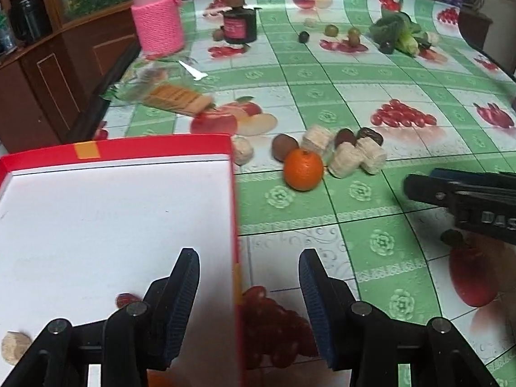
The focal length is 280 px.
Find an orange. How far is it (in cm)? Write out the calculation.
Position in the image: (303, 172)
Edges: (284, 165), (322, 176)
Span in pixels = √((322 - 284)² + (176 - 165)²) = 40 px
Actual span ≈ 3.1 cm
Depth = focal length × actual span / span in pixels = 280 × 3.1 / 40 = 21.7 cm
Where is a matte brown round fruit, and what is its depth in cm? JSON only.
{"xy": [283, 145], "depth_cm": 23.1}
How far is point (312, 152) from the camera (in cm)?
21.0
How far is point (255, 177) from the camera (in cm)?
23.6
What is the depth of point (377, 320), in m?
0.07
